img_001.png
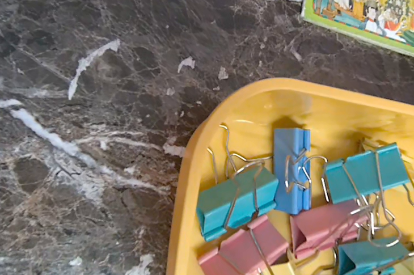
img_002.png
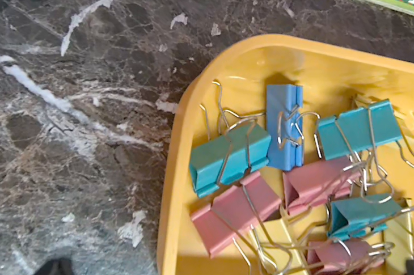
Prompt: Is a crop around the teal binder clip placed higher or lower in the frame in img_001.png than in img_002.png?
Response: Lower.

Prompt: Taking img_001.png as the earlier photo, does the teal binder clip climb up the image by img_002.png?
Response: Yes.

